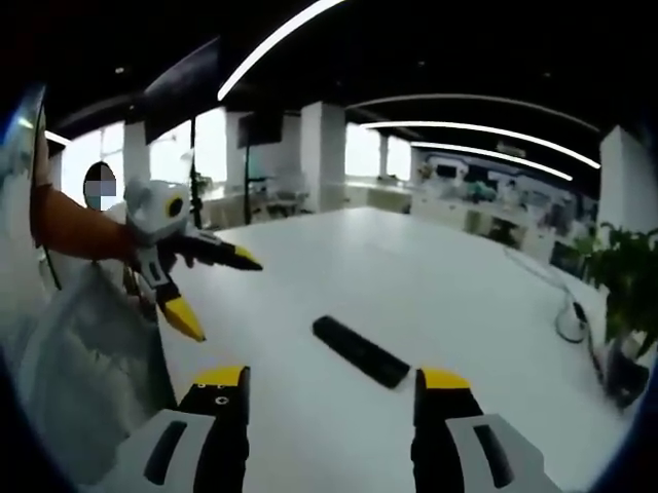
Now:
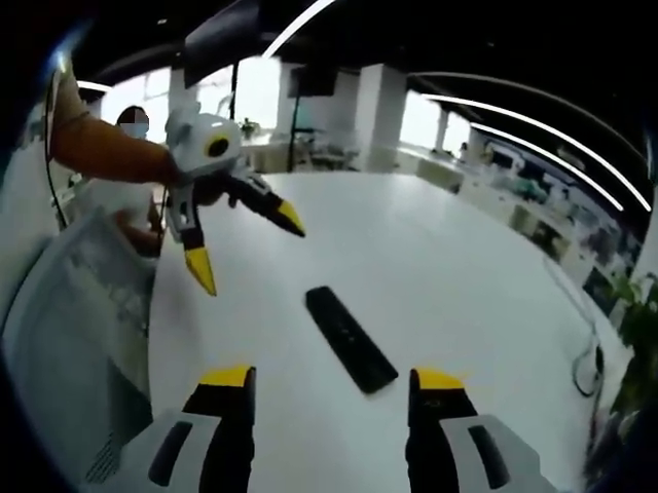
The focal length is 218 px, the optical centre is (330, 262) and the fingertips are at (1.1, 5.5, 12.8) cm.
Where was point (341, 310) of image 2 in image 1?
[347, 331]
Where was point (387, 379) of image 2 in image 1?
[401, 374]
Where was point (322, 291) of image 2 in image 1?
[325, 320]
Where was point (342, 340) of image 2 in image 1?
[354, 353]
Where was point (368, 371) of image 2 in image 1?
[383, 371]
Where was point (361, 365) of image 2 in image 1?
[376, 368]
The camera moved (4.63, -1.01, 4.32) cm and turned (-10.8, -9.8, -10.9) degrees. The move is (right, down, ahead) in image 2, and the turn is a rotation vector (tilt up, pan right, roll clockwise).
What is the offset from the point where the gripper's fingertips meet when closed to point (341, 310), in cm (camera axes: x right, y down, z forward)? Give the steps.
Same point in image 1: (347, 331)
Lens distortion: small
With the camera's turn undone = (347, 331) rotated by (10.8, 9.8, 10.9) degrees = (374, 294)
Shift in x = 374 - 341 = 33 px
Pixels from centre = 374 - 330 = 44 px
Depth = (focal length * move right - pixels from centre * move ahead) / shift = (218 * 4.63 - 44 * 4.32) / 33 = (1009.34 - 190.08) / 33 = 819.26 / 33 = 24.8 cm
Right of the camera = (x - centre x) * depth / focal length = (341 - 330) * 24.8 / 218 = 1.3 cm
Down from the camera = (y - centre y) * depth / focal length = (310 - 262) * 24.8 / 218 = 5.5 cm
Offset = (right, down, depth) - fingertips = (1.3, 5.5, 24.8) - (1.1, 5.5, 12.8) = (0.2, 0.0, 12.0) cm
Would closing now pinch that exact spot? no
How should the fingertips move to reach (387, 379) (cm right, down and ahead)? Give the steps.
Same point in image 1: (401, 374)
Lens distortion: too large to triangulate
Estimated depth ~ 18.8 cm
Right of the camera ~ 5.6 cm
Down from the camera ~ 11.6 cm
Offset = (right, down, depth) - fingertips = (5.6, 11.6, 18.8) - (1.1, 5.5, 12.8) = (4.5, 6.1, 6.0) cm
Would closing now pinch that exact spot? no
